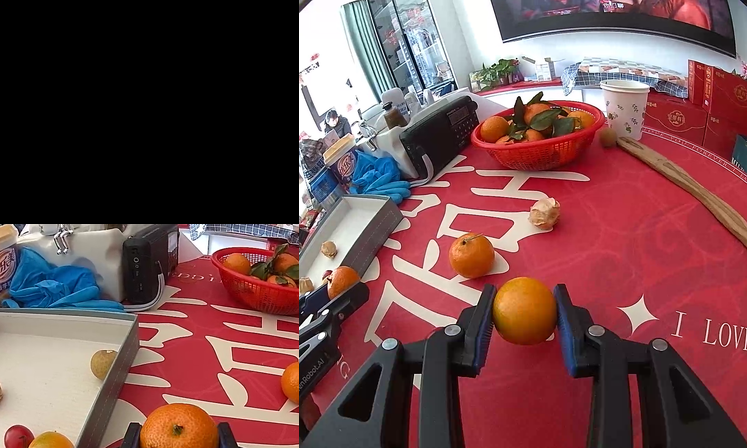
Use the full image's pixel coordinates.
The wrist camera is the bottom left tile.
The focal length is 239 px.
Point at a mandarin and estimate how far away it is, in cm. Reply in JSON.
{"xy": [179, 446], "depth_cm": 9.6}
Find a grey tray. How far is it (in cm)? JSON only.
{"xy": [122, 369], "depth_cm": 17.8}
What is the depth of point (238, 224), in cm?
122.9
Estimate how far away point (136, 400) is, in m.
0.182
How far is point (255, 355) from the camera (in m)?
0.223
